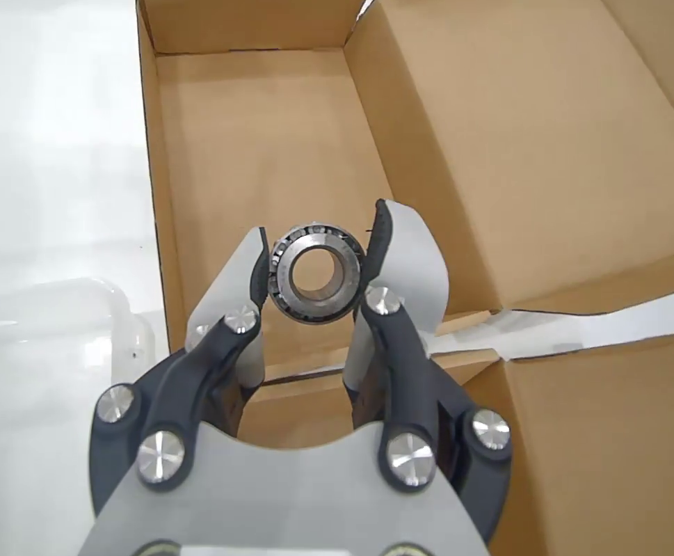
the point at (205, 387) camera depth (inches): 2.9
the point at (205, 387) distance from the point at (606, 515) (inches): 9.3
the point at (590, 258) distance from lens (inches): 9.6
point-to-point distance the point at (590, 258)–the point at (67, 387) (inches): 14.7
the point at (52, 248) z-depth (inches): 9.0
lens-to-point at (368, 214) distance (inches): 11.7
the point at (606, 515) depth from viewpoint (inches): 7.7
